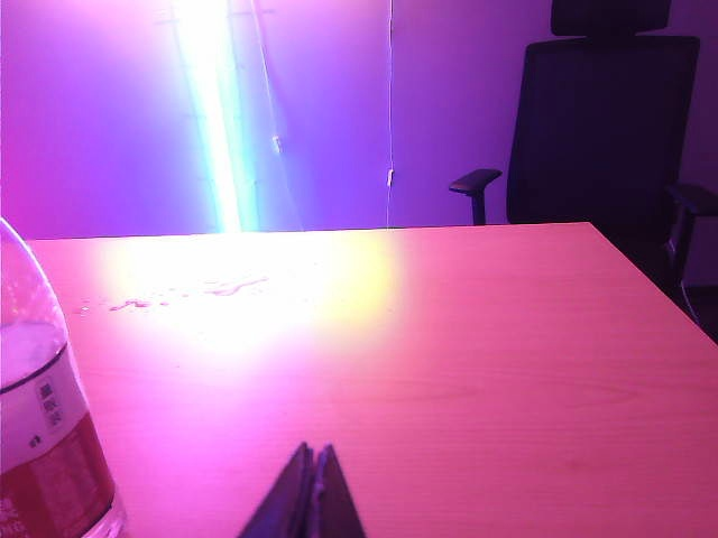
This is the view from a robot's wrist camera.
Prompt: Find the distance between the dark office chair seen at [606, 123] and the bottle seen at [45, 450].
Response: It's about 154 cm.

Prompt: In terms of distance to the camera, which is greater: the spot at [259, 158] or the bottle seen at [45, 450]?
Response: I think the spot at [259, 158].

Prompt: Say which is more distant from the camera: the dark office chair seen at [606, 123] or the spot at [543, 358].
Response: Probably the dark office chair seen at [606, 123].

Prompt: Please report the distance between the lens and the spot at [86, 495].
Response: Maybe 24 cm.

